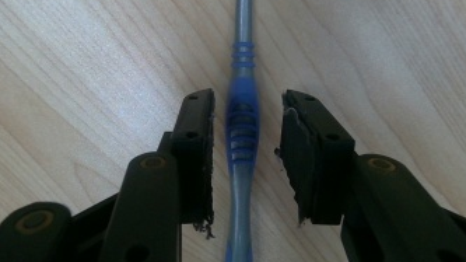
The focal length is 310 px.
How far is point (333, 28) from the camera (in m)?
0.116
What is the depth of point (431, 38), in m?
0.117
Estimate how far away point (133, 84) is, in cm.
11.9
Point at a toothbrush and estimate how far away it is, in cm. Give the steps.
Pixel: (241, 150)
Opposite edges: (229, 102), (258, 102)
Size in the image = 258 - 229 = 29 px
True size ≈ 1.1 cm
Depth = focal length * true size / size in the image = 310 * 1.1 / 29 = 11.8 cm
